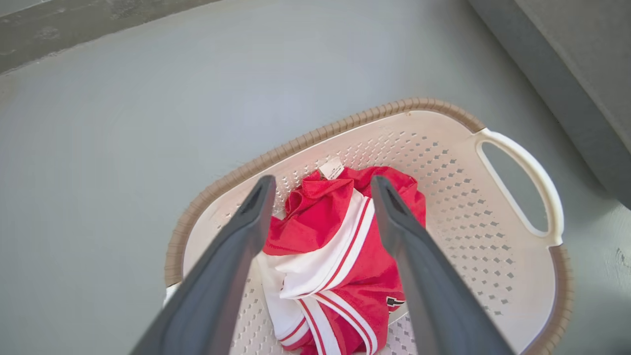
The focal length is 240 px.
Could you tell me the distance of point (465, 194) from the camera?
0.854ft

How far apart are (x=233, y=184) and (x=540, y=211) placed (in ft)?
1.50

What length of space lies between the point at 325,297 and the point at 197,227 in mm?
162

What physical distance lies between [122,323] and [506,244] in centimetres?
43.9

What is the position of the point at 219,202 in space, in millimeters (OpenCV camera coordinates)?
(-75, 27, 188)

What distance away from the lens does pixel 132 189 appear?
0.32 meters

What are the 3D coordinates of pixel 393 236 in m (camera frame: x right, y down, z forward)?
(0.027, 0.024, 0.082)

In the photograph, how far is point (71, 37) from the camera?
0.35 meters

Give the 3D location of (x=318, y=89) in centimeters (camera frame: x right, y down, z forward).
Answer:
(0.6, -12.8, 38.3)

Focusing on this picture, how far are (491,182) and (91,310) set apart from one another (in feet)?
1.56

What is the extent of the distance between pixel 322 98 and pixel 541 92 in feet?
1.11

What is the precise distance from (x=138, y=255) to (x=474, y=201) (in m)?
0.40

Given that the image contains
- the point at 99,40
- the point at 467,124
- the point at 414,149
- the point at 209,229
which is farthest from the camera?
the point at 99,40

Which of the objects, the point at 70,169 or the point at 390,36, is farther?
the point at 390,36

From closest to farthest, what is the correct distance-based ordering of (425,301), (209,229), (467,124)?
(425,301), (209,229), (467,124)

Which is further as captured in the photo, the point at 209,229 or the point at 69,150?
the point at 69,150

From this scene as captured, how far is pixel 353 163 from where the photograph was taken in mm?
281

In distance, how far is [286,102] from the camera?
371 millimetres

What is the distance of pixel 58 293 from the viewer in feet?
0.90

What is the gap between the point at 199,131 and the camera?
34.6 cm

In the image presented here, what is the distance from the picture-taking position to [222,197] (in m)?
0.19

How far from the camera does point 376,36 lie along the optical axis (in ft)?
1.39
